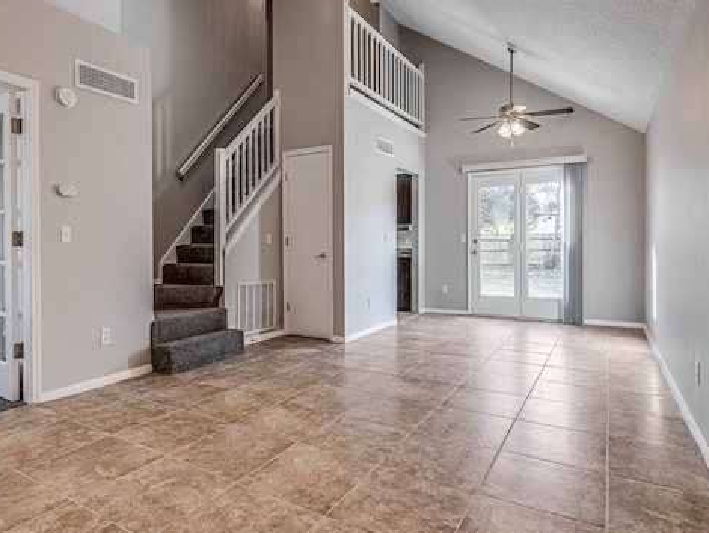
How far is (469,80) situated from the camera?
7.20 m

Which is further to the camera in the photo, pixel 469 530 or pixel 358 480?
pixel 358 480

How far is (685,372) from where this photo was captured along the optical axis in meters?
3.23

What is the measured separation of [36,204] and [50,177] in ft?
0.73

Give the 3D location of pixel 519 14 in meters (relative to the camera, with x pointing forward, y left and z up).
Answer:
(4.27, -1.45, 2.24)

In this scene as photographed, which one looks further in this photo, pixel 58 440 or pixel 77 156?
pixel 77 156

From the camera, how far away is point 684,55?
10.5ft

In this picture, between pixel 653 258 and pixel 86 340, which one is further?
pixel 653 258

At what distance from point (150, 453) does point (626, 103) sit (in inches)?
223

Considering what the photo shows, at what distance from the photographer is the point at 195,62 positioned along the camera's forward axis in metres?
5.94

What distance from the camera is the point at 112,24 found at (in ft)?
11.8

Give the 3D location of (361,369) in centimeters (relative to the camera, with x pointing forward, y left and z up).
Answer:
(416, -5, -91)

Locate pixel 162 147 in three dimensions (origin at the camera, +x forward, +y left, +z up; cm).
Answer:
(546, 233, 144)

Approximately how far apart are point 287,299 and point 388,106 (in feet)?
9.58

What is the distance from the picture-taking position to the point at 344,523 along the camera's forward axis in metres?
1.85

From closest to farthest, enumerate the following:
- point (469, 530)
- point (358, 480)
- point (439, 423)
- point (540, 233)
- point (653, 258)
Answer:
point (469, 530), point (358, 480), point (439, 423), point (653, 258), point (540, 233)

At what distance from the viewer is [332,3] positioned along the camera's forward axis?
205 inches

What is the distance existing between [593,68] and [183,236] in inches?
188

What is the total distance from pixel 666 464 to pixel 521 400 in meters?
1.01

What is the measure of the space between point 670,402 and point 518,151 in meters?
4.43

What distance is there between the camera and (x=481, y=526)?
6.13ft

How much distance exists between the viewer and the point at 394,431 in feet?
9.15

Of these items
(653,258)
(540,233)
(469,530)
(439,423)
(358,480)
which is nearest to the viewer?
(469,530)
